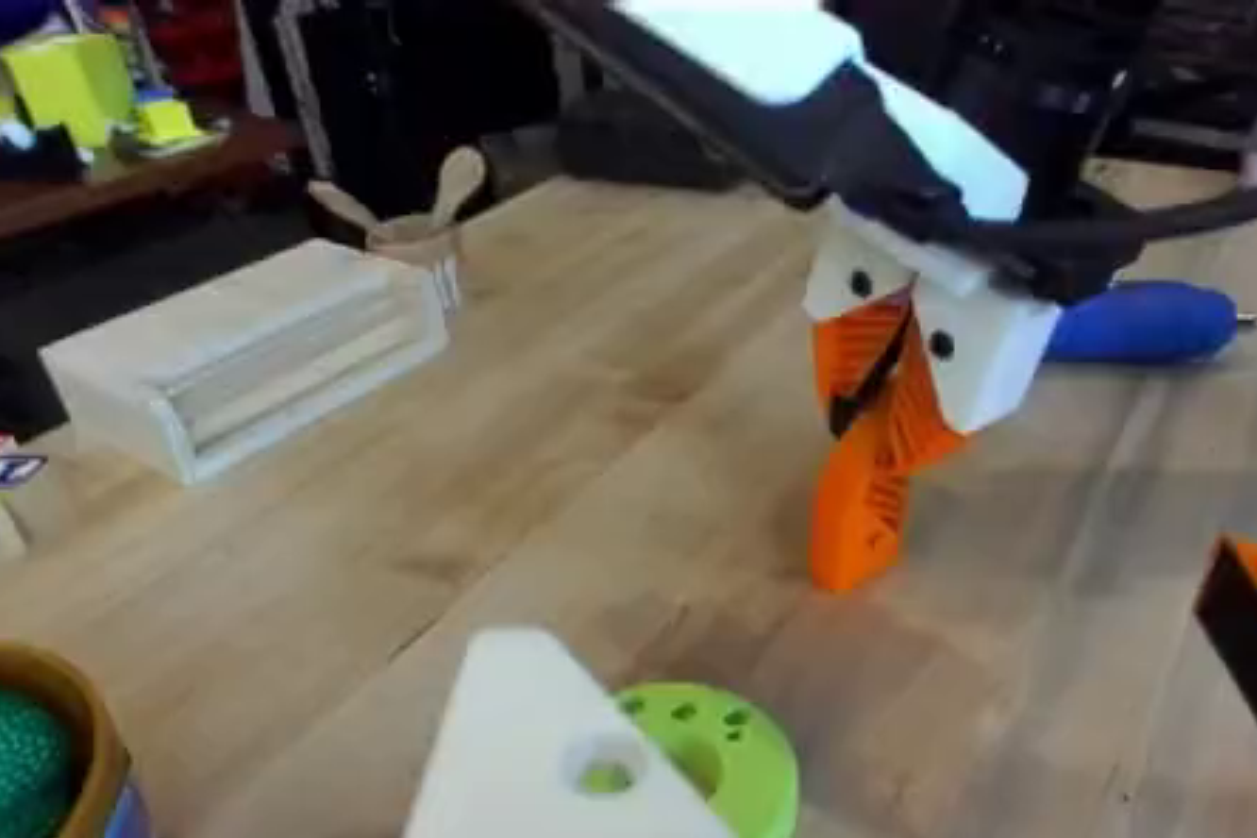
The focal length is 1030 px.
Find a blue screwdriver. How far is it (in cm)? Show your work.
Position in the image: (1136, 321)
Endpoints: (1149, 281), (1149, 363)
Apparent size = 363 - 281 = 82 px
Physical size ≈ 4.6 cm
Distance from the camera = focal length · physical size / apparent size = 1030 · 4.6 / 82 = 57.8 cm
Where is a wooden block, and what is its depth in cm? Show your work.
Position in the image: (259, 358)
Endpoints: (85, 429), (443, 288)
Apparent size = √((443 - 85)² + (429 - 288)²) = 385 px
Physical size ≈ 22.0 cm
Distance from the camera = focal length · physical size / apparent size = 1030 · 22.0 / 385 = 58.9 cm
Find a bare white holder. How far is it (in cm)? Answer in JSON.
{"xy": [542, 822], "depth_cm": 10.4}
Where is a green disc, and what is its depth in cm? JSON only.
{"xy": [714, 765], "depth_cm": 36.2}
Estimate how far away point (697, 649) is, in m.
0.432
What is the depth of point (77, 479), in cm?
56.5
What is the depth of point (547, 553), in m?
0.490
